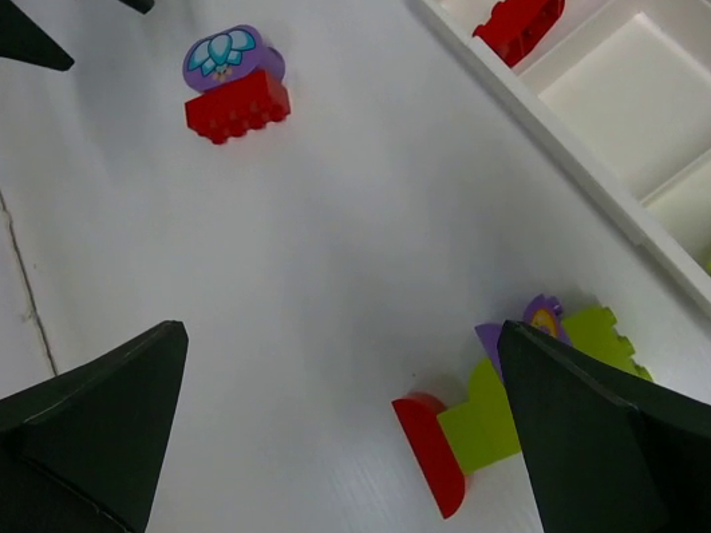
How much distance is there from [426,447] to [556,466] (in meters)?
0.165

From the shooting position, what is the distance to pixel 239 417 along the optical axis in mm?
344

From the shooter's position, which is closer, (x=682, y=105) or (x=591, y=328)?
(x=591, y=328)

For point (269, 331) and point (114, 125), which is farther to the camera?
point (114, 125)

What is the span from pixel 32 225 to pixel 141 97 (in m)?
0.143

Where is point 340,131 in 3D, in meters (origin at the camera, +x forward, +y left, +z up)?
(0.342, 0.010, 0.088)

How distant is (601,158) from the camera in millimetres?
282

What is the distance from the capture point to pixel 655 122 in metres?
0.275

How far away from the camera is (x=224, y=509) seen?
33.9 centimetres

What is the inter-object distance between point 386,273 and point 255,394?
0.382 feet

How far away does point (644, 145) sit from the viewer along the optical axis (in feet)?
0.903

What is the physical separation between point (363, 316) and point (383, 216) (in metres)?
0.063

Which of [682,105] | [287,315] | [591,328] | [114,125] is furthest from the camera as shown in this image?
[114,125]

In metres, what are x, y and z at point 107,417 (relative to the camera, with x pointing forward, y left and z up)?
(0.101, 0.048, -0.029)

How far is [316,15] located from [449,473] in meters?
0.301

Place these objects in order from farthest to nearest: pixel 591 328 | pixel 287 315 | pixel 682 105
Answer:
1. pixel 287 315
2. pixel 682 105
3. pixel 591 328

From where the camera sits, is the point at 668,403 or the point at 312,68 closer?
the point at 668,403

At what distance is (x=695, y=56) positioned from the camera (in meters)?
0.270

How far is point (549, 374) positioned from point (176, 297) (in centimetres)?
30.7

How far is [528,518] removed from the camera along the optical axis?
0.911ft

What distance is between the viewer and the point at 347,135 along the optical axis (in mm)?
340

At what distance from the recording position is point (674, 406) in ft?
0.285

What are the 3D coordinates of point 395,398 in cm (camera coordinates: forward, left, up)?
(30.9, -2.3, -7.7)
